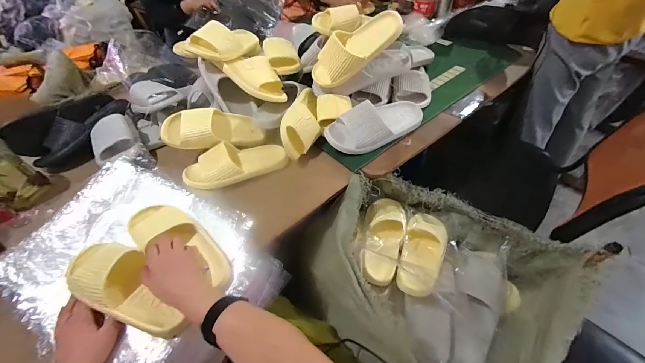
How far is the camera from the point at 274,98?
2.518ft

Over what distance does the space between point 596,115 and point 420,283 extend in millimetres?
1343

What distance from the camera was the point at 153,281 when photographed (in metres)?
0.49

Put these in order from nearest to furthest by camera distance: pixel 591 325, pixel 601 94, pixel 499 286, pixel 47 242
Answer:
1. pixel 47 242
2. pixel 499 286
3. pixel 591 325
4. pixel 601 94

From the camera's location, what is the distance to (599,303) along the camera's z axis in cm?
134.2

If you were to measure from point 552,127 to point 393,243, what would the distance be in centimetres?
90.6

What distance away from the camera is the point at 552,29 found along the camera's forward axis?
3.073 feet

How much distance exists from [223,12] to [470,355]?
1476 millimetres

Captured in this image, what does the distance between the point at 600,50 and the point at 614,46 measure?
0.04m

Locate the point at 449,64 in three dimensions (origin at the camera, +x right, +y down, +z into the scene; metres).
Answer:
(0.481, -0.444, 1.063)

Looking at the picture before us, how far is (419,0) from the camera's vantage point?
4.208 feet

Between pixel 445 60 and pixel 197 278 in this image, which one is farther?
pixel 445 60

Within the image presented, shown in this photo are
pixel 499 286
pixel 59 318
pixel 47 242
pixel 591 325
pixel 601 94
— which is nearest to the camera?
pixel 59 318

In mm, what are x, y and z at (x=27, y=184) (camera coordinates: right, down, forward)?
(-720, 7, 684)

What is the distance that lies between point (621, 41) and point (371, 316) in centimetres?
114.0

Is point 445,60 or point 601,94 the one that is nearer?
point 445,60

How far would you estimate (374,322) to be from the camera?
53.6 centimetres

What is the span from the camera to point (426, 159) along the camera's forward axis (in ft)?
3.78

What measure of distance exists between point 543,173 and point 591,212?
0.38 metres

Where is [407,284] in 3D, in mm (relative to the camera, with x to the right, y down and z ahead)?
(194, 235, 641)

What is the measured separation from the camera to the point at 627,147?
2.549 ft

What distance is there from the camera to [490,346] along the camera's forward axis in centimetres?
64.1

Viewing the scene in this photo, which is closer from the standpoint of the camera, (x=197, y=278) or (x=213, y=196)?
(x=197, y=278)
